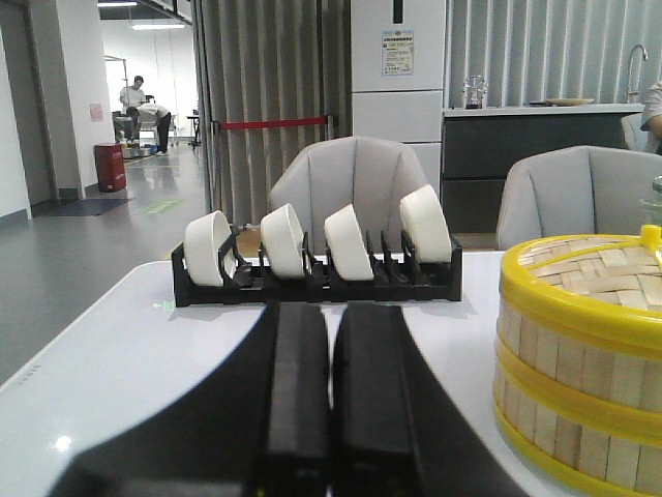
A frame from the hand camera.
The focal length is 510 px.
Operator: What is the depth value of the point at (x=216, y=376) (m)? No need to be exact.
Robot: approx. 0.09 m
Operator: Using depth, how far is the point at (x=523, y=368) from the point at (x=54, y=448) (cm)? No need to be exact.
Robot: approx. 39 cm
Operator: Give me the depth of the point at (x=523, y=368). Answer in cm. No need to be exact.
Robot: approx. 39 cm
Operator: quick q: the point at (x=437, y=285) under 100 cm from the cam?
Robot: yes
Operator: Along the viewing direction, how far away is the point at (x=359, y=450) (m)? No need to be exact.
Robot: approx. 0.08 m
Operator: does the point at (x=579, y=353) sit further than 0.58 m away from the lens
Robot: no
